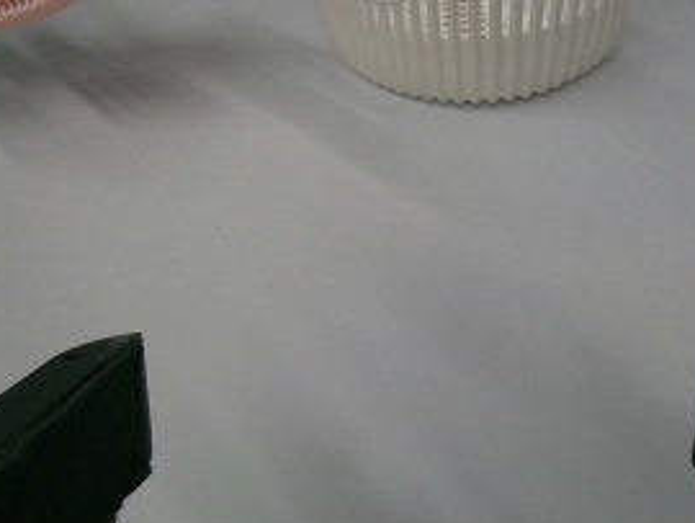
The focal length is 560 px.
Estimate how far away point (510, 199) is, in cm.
20.4
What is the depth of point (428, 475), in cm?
14.7
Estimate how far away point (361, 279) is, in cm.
19.2
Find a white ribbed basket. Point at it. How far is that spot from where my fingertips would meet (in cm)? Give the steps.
Where the fingertips would meet: at (408, 341), depth ≈ 11.2 cm
White ribbed basket: at (446, 50), depth ≈ 22.3 cm
Ahead = object depth - fingertip depth = 22.3 - 11.2 = 11.1 cm
Right of the fingertips ≈ 2.4 cm
Down from the fingertips ≈ -11.0 cm
Distance = sqrt(ahead^2 + right^2 + down^2) = sqrt(11.1^2 + 2.4^2 + (-11.0)^2) = 15.8 cm
